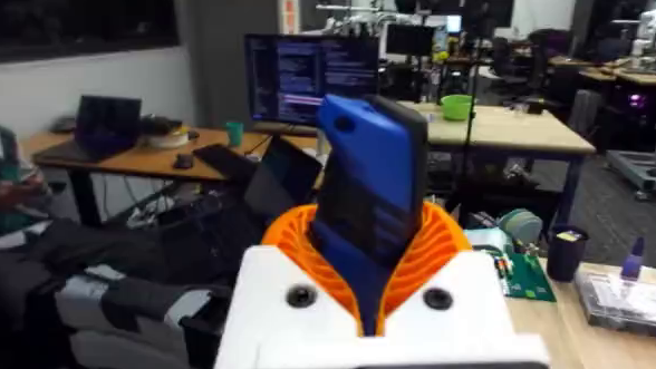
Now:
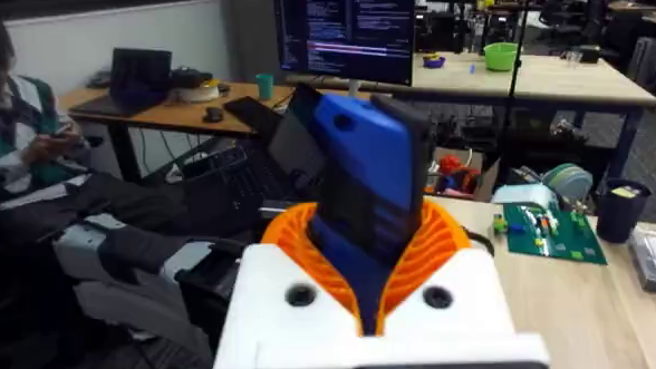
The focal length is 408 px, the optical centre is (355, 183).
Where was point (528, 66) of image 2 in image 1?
[481, 117]
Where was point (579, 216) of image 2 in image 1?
[531, 258]
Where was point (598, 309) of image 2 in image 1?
[550, 342]
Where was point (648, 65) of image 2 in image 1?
[587, 115]
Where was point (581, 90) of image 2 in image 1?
[529, 139]
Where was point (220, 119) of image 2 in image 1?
[191, 166]
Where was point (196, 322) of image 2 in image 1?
[196, 365]
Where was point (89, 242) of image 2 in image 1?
[92, 293]
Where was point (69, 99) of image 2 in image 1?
[32, 145]
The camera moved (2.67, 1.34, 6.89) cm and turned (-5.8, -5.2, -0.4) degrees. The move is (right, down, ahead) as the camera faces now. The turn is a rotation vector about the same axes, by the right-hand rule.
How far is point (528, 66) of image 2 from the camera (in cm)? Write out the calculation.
Match in image 1: (481, 117)
Lens distortion: small
With the camera's turn undone = (481, 117) rotated by (5.8, 5.2, 0.4) degrees = (527, 72)
Parallax in y = 72 − 66 = 6 px, too small to triangulate
Depth by eye ≈ 269.8 cm
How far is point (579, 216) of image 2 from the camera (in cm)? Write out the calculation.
Match in image 1: (531, 258)
Lens distortion: small
With the camera's turn undone = (531, 258) rotated by (5.8, 5.2, 0.4) degrees = (574, 220)
Parallax in x = 574 − 579 = -5 px, too small to triangulate
Depth by eye ≈ 83.3 cm
